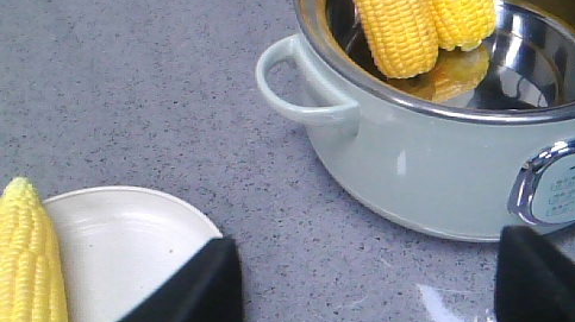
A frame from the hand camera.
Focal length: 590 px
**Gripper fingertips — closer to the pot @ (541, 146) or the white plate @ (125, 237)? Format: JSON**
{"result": "pot"}

